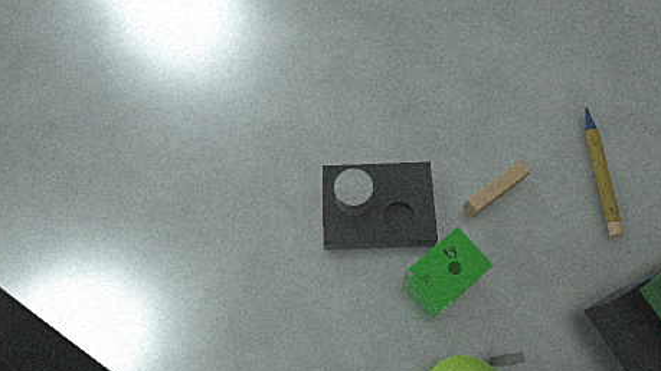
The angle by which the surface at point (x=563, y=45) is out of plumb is 90°.
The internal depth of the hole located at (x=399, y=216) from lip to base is 0.8 cm.
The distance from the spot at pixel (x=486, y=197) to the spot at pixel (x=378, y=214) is 10.4 cm.
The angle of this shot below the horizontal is 70°.
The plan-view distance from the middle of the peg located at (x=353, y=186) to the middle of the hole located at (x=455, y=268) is 11.2 cm.
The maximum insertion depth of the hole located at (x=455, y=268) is 0.9 cm.
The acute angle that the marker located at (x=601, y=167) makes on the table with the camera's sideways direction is 89°.
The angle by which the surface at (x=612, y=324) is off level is 90°.
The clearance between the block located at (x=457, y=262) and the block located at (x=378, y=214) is 0.5 cm.
